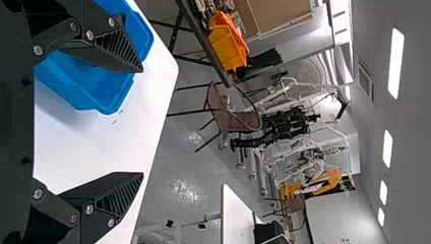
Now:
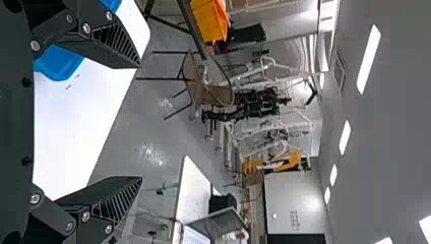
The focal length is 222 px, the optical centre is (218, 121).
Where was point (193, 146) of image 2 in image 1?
[226, 177]
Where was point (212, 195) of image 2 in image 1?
[256, 224]
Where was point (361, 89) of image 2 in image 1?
[395, 94]
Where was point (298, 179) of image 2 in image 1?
[343, 201]
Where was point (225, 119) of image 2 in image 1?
[254, 145]
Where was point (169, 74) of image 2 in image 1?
[195, 107]
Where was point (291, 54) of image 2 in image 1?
[310, 72]
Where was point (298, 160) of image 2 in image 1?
[339, 179]
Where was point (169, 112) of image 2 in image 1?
[198, 144]
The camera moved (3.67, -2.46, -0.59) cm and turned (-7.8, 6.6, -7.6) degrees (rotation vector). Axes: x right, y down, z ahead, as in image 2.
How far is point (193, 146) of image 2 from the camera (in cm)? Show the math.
In image 1: (226, 177)
Lens distortion: small
Without the rotation = (226, 177) rotated by (7.8, -6.6, 7.6) degrees = (195, 145)
Disparity in x = 195 − 193 = 2 px, too small to triangulate
Estimated depth ≈ 312.4 cm
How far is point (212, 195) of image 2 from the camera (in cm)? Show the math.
In image 1: (256, 224)
Lens distortion: small
Without the rotation = (256, 224) rotated by (7.8, -6.6, 7.6) degrees = (218, 191)
Disparity in x = 218 − 212 = 6 px, too small to triangulate
Estimated depth ≈ 139.2 cm
